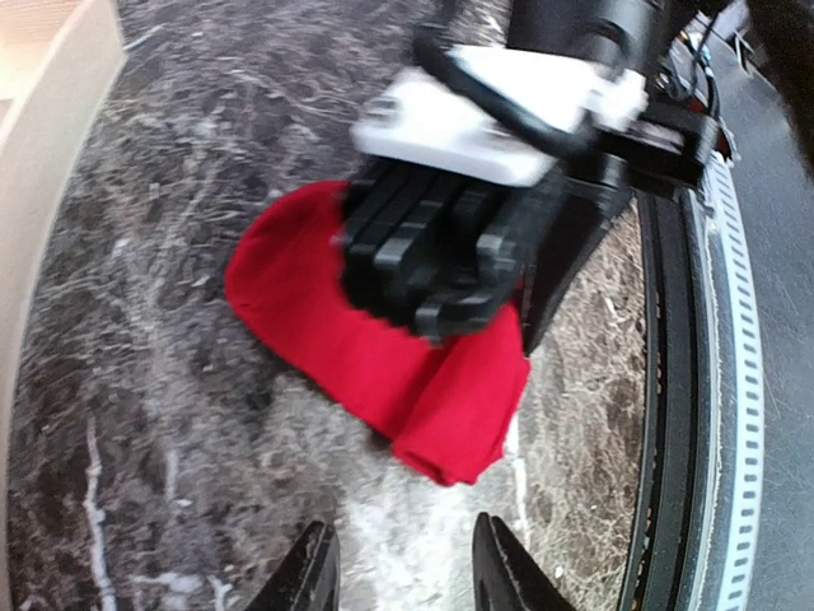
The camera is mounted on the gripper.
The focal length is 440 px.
The camera is separated from the red fabric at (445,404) by 6 inches.
